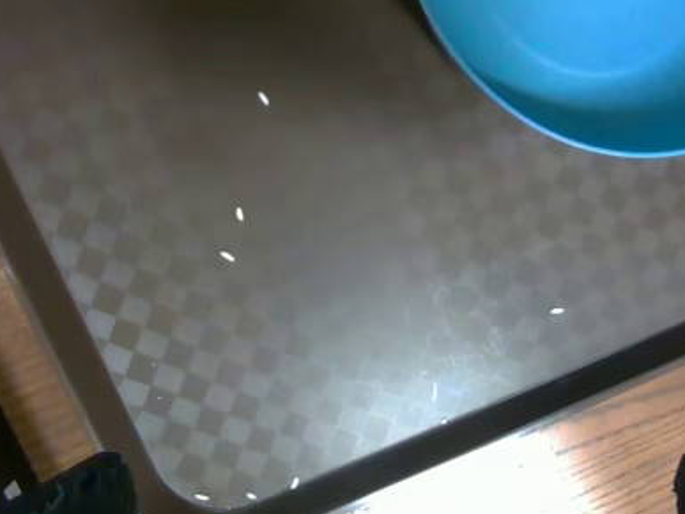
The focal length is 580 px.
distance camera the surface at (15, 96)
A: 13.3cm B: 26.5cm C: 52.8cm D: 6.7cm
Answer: B
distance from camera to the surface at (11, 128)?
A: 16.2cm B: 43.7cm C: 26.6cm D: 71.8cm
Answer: C
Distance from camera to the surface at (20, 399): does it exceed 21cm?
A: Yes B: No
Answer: A
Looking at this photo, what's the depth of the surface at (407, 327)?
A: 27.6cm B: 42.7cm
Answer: A
